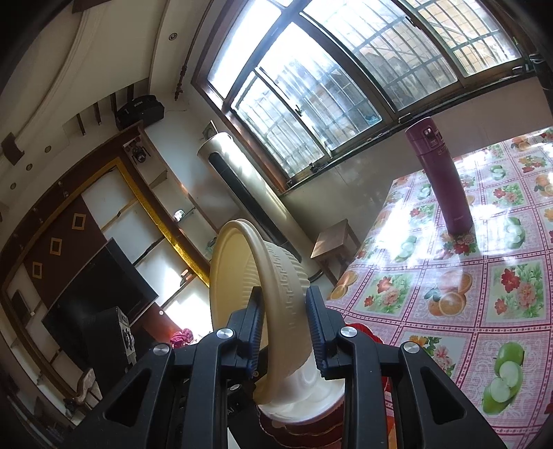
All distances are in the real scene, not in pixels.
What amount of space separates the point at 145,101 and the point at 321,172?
2.062m

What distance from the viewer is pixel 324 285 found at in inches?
73.81

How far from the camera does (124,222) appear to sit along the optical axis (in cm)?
159.0

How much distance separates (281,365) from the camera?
9.8cm

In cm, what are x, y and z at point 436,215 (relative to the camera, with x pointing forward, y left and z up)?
(39.9, -35.8, 5.3)

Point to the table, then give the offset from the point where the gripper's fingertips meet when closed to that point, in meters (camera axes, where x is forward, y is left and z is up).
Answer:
(449,311), offset (0.086, -0.233, -0.066)

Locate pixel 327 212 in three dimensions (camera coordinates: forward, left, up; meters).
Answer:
(1.932, -0.423, 0.237)

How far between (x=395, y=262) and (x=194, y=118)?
8.298ft

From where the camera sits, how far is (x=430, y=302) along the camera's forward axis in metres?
0.254

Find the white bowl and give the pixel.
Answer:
[301, 397]

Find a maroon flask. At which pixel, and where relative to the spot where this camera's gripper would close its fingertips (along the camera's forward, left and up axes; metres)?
(446, 183), offset (0.144, -0.277, 0.129)

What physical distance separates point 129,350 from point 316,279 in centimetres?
201.9

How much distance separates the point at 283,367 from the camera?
10.0cm

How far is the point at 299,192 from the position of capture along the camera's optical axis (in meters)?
2.000

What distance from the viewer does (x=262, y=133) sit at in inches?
79.49

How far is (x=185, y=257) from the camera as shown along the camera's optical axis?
1.820 metres

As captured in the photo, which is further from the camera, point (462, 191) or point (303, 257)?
point (303, 257)

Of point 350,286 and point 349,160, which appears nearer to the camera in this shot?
point 350,286

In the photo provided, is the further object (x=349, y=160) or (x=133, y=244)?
(x=133, y=244)

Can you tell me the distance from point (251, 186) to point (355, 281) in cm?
160.5
